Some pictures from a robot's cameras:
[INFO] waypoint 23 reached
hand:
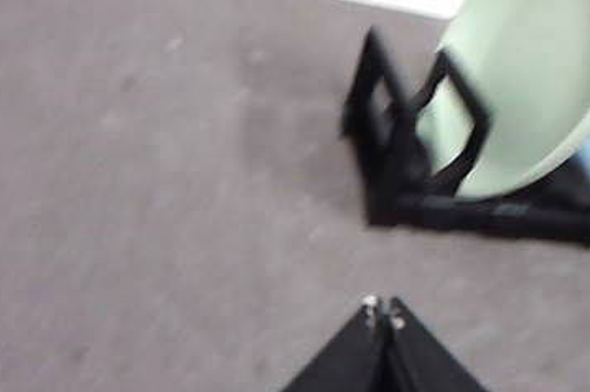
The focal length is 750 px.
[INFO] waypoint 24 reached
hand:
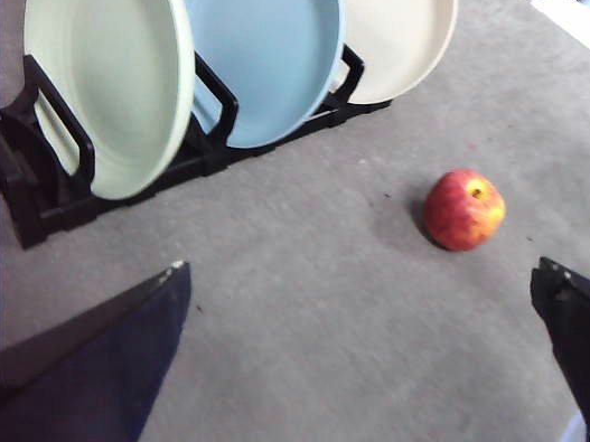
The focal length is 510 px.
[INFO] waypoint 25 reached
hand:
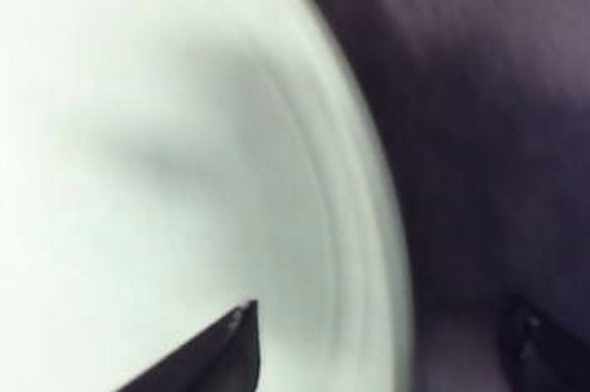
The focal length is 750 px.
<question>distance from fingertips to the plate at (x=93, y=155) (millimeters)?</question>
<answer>approximately 85 mm</answer>
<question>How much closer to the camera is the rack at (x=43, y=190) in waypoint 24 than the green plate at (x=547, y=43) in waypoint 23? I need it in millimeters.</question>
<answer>105 mm</answer>
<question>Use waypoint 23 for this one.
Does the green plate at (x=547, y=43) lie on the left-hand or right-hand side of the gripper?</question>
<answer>right</answer>
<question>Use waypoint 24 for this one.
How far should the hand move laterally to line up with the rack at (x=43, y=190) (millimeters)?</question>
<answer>left: 240 mm</answer>
